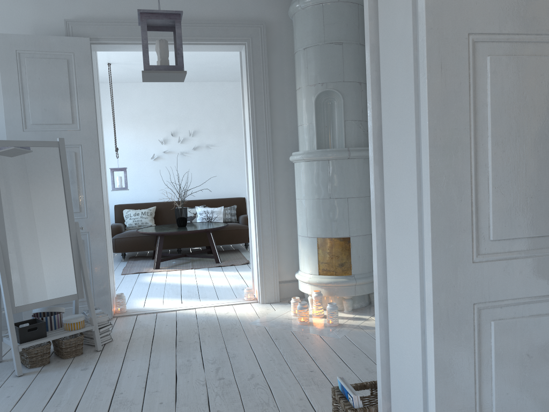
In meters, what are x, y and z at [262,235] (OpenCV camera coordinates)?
(-0.10, 0.18, 4.29)

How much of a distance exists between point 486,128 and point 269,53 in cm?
327

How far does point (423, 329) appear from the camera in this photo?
137 centimetres

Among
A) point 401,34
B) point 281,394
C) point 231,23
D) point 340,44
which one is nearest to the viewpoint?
point 401,34

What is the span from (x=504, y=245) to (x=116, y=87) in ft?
24.7

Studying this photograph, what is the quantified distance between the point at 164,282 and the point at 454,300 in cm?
456

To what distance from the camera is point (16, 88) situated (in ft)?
12.1

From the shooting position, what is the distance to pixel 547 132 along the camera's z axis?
130 centimetres

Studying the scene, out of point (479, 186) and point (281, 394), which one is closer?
point (479, 186)

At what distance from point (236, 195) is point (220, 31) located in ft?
14.3

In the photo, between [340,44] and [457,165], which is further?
[340,44]

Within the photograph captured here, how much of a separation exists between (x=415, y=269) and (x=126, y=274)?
5269 mm

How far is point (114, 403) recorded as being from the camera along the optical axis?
2505 millimetres

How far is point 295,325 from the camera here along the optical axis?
3.64 metres

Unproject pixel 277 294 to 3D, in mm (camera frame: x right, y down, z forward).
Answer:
(32, 733, 4353)

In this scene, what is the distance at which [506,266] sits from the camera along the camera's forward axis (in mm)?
1308

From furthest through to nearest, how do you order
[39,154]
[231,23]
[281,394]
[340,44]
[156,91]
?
[156,91], [231,23], [340,44], [39,154], [281,394]

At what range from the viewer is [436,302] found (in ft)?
4.17

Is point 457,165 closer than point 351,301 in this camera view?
Yes

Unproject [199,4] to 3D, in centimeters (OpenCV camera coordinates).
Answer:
(-65, -181, 410)

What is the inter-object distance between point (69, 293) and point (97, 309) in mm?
278

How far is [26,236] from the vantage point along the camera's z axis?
10.3 feet

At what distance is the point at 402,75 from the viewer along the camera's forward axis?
4.50ft
